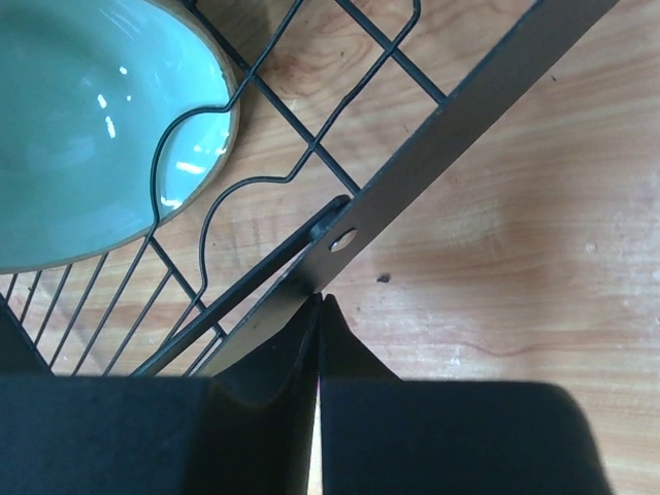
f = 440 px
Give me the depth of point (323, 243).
11.1 cm, roughly.
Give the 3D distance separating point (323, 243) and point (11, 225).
Looks like 13.4 cm.
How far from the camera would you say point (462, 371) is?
Depth: 16.2 cm.
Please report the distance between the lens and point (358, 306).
Roughly 17.8 cm from the viewpoint.
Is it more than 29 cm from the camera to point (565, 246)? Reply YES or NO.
NO
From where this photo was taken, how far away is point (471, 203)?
Close to 14.7 cm.
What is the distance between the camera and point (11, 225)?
17.0 cm from the camera.
